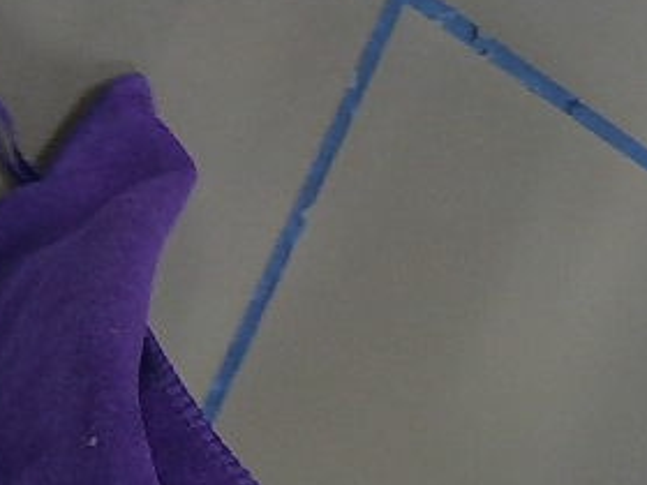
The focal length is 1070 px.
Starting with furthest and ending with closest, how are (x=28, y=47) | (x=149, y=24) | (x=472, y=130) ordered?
(x=472, y=130)
(x=149, y=24)
(x=28, y=47)

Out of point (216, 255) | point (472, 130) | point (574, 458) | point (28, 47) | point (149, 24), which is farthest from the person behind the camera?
point (574, 458)

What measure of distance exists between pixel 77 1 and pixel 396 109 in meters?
0.15

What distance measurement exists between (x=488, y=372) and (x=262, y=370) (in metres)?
0.14

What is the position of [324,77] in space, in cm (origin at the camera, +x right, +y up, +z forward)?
(0.0, 6.8, 44.4)

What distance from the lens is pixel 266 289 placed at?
0.46m

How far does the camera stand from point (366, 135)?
1.524 feet

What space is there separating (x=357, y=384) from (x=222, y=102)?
0.520 feet

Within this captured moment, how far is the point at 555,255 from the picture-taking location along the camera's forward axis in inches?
22.03

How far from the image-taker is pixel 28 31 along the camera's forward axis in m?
0.36

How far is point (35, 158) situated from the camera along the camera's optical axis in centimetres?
37.9

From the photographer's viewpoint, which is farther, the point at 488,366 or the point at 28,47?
the point at 488,366

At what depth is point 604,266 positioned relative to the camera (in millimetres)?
584

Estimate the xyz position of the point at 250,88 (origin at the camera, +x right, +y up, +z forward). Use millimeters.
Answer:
(-29, 60, 424)

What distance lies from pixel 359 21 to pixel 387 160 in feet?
0.21

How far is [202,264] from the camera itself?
434 millimetres

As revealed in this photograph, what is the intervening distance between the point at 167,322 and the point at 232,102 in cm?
9.2

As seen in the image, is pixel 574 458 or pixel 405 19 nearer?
pixel 405 19

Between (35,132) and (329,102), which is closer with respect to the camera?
(35,132)

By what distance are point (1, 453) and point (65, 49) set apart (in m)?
0.16

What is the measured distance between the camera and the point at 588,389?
60.8 cm

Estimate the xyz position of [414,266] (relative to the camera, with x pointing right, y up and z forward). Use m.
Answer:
(0.043, -0.011, 0.504)

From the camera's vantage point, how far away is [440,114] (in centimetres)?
48.6
